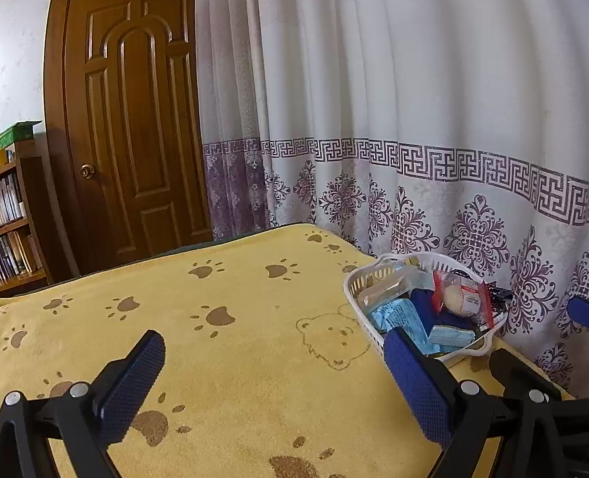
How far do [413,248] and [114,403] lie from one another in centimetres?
43.5

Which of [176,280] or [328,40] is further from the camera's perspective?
[328,40]

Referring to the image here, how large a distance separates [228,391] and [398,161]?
39.6 cm

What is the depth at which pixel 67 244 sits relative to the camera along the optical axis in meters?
1.033

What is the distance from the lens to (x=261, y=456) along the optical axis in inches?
6.95

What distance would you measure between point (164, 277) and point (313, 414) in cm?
35.6

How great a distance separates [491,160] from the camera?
1.061 ft

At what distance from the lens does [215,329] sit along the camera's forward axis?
332 millimetres

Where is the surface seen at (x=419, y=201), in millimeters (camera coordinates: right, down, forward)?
(190, -59, 382)

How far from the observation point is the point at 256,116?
3.006ft

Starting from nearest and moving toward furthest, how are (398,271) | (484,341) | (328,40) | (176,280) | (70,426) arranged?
(70,426)
(484,341)
(398,271)
(176,280)
(328,40)

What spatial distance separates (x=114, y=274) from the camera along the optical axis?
0.452 m

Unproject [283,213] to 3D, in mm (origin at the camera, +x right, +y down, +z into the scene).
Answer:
(-33, -76, 804)

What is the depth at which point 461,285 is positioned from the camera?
0.223 meters

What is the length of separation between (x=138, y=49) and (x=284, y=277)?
1.323 m

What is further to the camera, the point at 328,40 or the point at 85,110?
the point at 85,110

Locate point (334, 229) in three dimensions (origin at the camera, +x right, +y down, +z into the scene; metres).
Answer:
(0.096, -0.024, 0.651)

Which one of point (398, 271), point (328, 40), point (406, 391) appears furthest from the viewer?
point (328, 40)

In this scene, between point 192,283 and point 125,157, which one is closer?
point 192,283

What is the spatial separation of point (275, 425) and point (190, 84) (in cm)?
138.9

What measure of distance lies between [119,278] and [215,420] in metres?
0.365

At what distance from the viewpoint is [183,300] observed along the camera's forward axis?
0.390m

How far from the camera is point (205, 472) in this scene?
0.516ft
